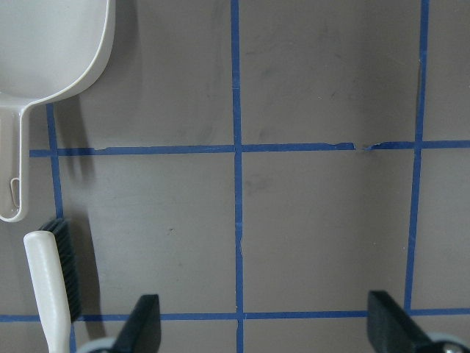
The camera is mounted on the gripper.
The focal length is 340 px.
Does the brush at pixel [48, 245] lie closer than 900 millimeters to the tips of the claw? True or false?
Answer:
True
